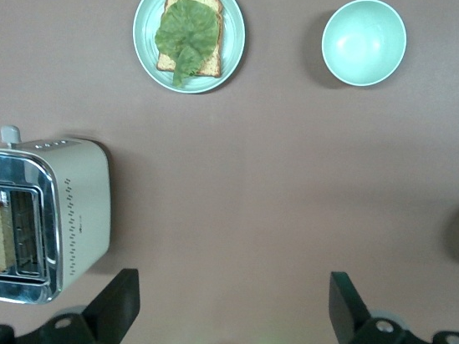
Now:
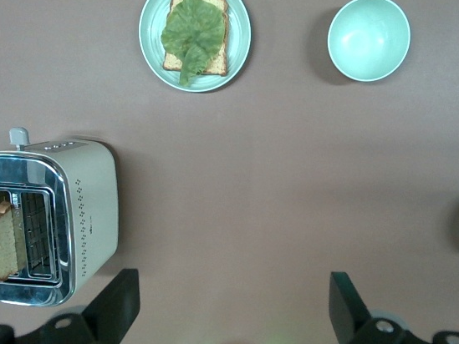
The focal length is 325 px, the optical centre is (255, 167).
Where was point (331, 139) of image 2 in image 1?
[325, 144]
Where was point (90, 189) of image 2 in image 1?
[80, 188]
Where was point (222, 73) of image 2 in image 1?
[216, 75]
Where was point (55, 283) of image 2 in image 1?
[43, 281]
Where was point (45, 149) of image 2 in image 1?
[36, 147]
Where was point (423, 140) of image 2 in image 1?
[419, 146]
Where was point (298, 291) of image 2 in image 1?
[289, 296]
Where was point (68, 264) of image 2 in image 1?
[55, 262]
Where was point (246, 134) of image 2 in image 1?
[239, 136]
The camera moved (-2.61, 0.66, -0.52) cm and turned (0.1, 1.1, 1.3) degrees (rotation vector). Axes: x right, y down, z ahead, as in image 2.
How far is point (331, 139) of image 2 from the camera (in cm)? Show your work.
Same point in image 1: (325, 144)
Lens distortion: small
With the camera's turn undone = (325, 144) rotated by (-0.1, -1.1, -1.3) degrees = (318, 143)
Parallax in x = 318 - 331 = -13 px
Pixels from centre = 318 - 255 = 63 px
Depth = (focal length * move right - pixels from centre * move ahead) / parallax = (325 * (-2.61) - 63 * (-0.52)) / (-13) = (-848.25 - (-32.76)) / (-13) = -815.49 / (-13) = 62.7 cm
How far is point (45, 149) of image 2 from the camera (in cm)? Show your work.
Same point in image 1: (36, 147)
Lens distortion: small
With the camera's turn undone = (36, 147) rotated by (-0.1, -1.1, -1.3) degrees = (26, 152)
Parallax in x = 26 - 45 = -19 px
Pixels from centre = 26 - 255 = -229 px
Depth = (focal length * move right - pixels from centre * move ahead) / parallax = (325 * (-2.61) - (-229) * (-0.52)) / (-19) = (-848.25 - 119.08) / (-19) = -967.33 / (-19) = 50.9 cm
